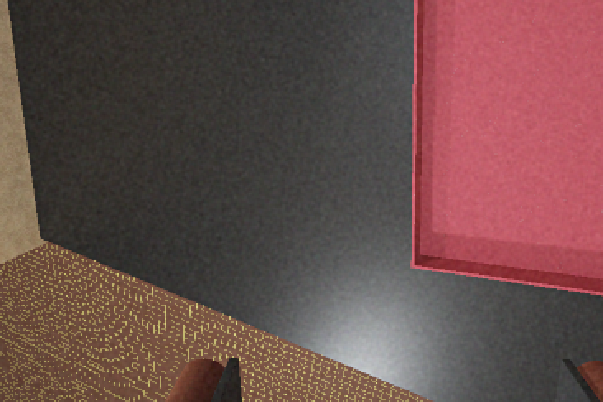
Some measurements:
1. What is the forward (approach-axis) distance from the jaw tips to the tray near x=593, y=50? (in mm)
approx. 217 millimeters
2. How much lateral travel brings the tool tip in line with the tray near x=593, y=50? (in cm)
right: 13.8 centimeters
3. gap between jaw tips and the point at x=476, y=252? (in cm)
approx. 27.3 centimeters
